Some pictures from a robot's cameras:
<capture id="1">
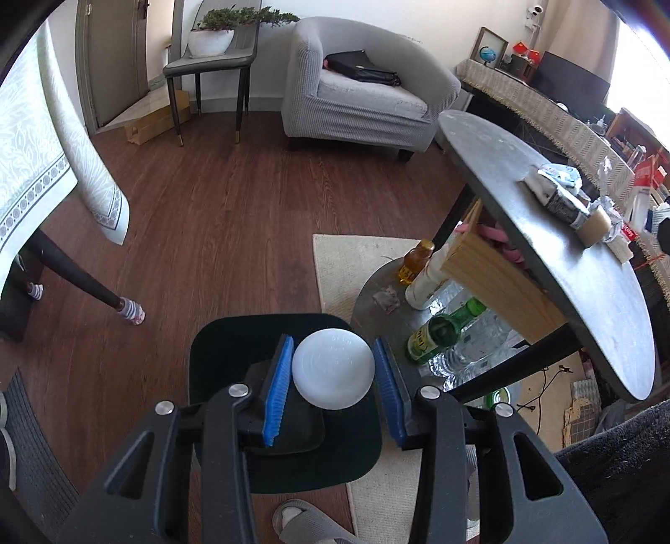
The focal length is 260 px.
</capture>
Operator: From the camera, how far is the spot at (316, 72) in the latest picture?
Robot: Somewhere near 70.9cm.
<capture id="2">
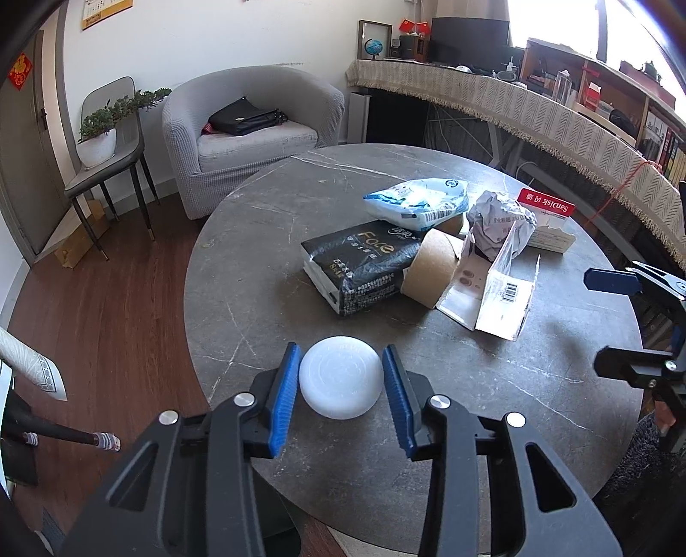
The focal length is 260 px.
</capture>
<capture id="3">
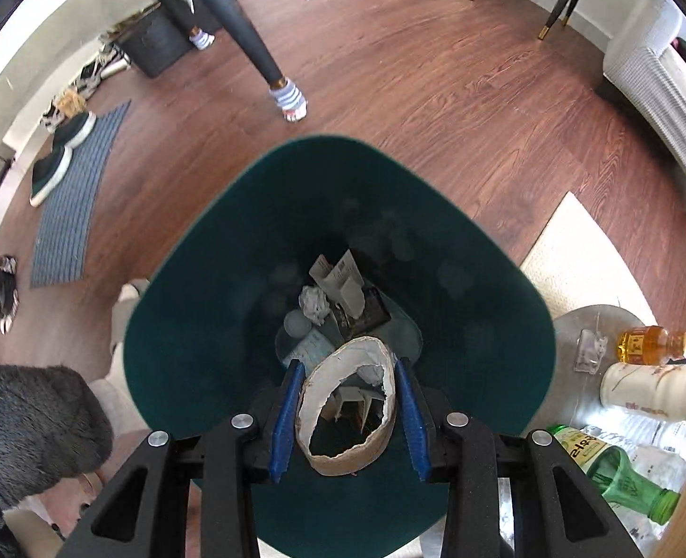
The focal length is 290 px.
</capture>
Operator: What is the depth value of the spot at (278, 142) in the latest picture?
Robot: Its depth is about 49.4cm.
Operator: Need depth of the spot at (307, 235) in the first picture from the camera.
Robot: Roughly 79.4cm from the viewpoint.
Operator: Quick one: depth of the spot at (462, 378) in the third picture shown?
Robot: Approximately 23.2cm.
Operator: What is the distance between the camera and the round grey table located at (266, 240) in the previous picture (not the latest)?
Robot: I'd estimate 19.7cm.
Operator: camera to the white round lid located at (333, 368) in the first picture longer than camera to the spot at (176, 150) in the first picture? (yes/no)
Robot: no
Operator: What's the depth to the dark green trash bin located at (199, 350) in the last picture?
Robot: It's roughly 22.6cm from the lens.
